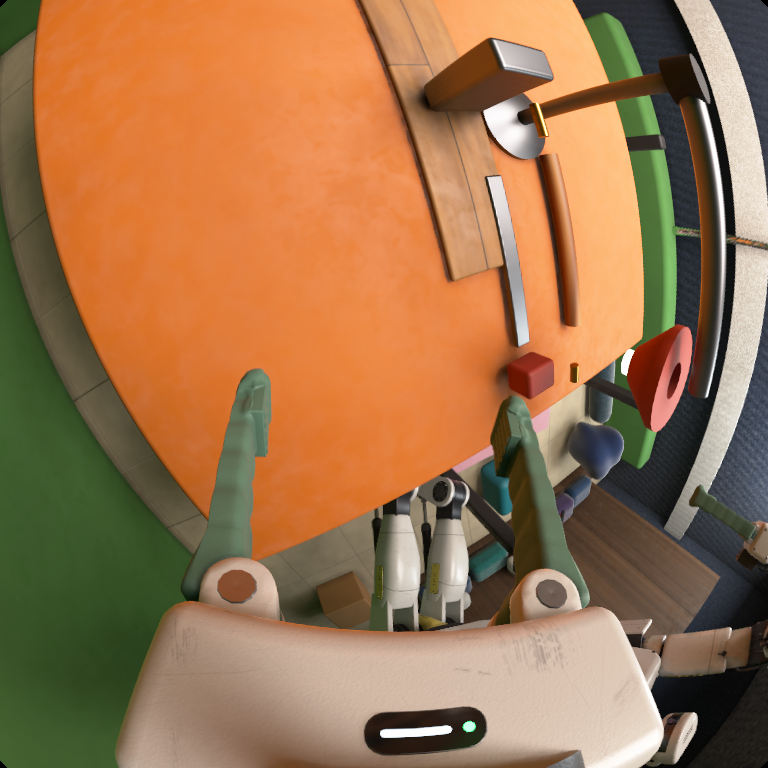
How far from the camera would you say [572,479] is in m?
2.185

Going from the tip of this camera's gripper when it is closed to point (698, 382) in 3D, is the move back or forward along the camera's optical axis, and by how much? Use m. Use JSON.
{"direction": "forward", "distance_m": 0.122}

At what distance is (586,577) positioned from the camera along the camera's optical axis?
1.675 m

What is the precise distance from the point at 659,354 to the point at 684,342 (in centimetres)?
8.3

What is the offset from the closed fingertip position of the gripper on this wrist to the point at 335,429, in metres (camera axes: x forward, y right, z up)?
(0.304, -0.074, -0.055)

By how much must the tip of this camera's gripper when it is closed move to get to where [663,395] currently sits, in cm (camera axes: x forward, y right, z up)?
(16.9, 40.2, -0.3)

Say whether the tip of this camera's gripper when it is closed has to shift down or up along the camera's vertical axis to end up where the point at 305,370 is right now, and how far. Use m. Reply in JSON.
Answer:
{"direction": "up", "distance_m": 0.032}

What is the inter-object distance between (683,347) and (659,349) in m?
0.077

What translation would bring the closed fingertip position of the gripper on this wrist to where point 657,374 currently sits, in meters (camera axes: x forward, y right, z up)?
(0.146, 0.362, 0.026)

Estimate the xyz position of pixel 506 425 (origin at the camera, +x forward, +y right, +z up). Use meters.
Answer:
(0.151, 0.060, -0.020)

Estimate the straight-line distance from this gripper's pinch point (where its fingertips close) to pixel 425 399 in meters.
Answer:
0.353

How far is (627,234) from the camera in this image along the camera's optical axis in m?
0.599

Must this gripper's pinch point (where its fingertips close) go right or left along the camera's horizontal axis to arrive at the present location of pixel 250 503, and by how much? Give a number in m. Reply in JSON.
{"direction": "left", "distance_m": 0.048}

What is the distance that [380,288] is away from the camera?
1.413 ft

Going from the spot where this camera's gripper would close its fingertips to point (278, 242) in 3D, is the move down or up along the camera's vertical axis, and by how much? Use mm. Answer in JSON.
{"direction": "up", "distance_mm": 188}

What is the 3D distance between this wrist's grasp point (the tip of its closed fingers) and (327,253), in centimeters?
28.7

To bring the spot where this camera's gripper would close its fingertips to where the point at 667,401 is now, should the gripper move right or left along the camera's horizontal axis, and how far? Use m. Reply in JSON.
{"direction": "right", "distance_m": 0.433}

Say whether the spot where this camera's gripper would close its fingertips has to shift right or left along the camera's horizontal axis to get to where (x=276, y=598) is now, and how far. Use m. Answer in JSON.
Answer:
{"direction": "left", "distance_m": 0.025}

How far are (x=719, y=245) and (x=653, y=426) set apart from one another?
0.275m

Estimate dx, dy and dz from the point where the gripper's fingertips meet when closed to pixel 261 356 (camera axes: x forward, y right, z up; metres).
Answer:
(0.226, -0.161, 0.049)
